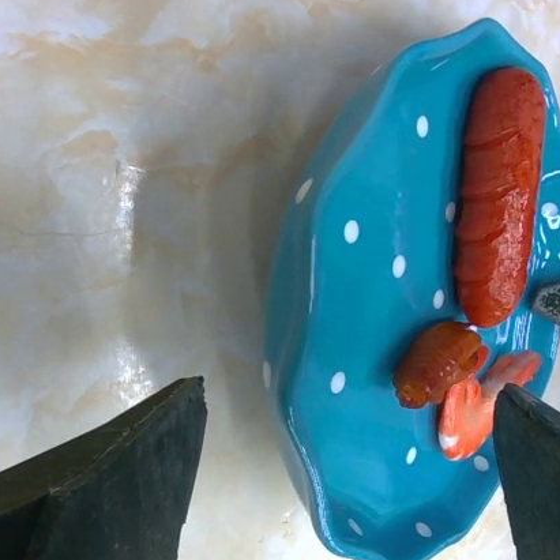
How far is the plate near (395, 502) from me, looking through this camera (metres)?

Roughly 0.23 metres.

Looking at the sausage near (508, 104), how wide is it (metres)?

Roughly 0.03 metres.

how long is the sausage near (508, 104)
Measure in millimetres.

Roughly 93 millimetres.

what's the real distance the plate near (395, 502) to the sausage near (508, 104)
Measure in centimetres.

Roughly 15 centimetres.

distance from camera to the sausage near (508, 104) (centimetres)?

Roughly 21 centimetres.

